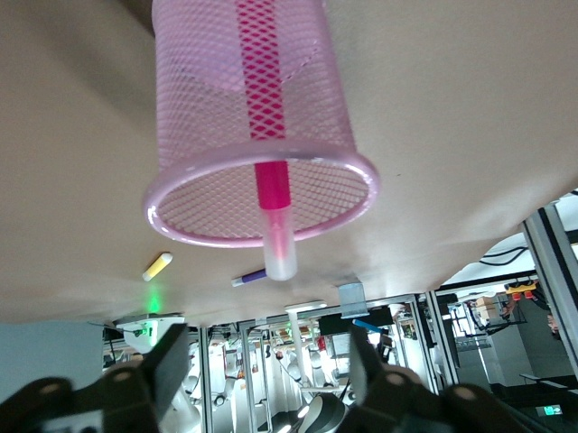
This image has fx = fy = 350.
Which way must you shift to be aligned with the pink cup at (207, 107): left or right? Left
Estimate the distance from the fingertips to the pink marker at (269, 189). About 7.6 cm
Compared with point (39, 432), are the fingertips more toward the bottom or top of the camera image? Top
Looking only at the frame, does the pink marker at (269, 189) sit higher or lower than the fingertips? Higher
